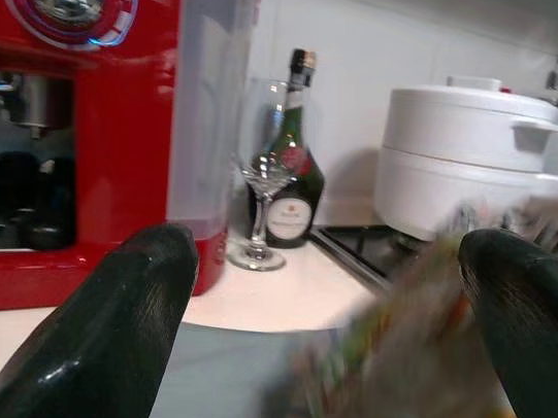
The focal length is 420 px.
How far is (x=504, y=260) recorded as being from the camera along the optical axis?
8.1 cm

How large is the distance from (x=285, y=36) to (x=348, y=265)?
307 mm

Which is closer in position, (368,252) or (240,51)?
(240,51)

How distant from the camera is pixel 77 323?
62mm

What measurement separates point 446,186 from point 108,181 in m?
0.323

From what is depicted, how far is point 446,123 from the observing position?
1.402ft

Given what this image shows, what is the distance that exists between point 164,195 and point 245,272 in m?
0.142

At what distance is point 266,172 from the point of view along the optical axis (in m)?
0.460

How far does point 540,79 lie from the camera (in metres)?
0.789

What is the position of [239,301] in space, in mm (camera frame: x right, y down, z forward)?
(-35, 84, 383)

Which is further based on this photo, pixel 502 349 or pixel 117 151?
pixel 117 151

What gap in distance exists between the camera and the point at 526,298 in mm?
73

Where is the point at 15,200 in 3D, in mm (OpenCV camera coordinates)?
(-261, -9, 429)

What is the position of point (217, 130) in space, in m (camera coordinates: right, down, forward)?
(-0.052, -0.066, 0.357)

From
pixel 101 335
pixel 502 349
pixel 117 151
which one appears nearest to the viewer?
pixel 101 335

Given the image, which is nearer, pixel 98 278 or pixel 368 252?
pixel 98 278

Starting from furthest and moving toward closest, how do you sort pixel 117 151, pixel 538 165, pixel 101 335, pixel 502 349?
pixel 538 165 → pixel 117 151 → pixel 502 349 → pixel 101 335

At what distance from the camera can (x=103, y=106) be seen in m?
0.308

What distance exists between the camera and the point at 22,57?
286mm

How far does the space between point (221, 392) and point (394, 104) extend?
1.223 ft

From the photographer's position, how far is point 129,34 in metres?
0.297

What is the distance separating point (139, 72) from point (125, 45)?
2.0 cm

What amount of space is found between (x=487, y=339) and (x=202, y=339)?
0.252 m
